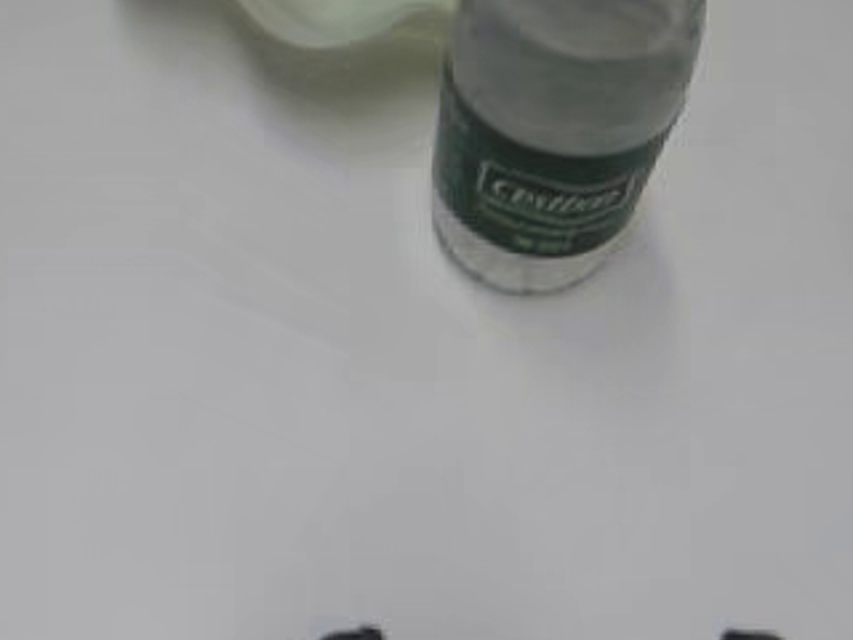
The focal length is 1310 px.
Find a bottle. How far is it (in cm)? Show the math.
Pixel: (577, 36)
Edge pixels: (460, 13), (697, 52)
Apparent size = √((697 - 460)² + (52 - 13)²) = 240 px
Real size ≈ 5.8 cm
Depth = focal length × real size / apparent size = 1310 × 5.8 / 240 = 31.7 cm
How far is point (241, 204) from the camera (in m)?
0.400
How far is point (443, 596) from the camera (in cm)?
35.8
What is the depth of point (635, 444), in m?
0.386
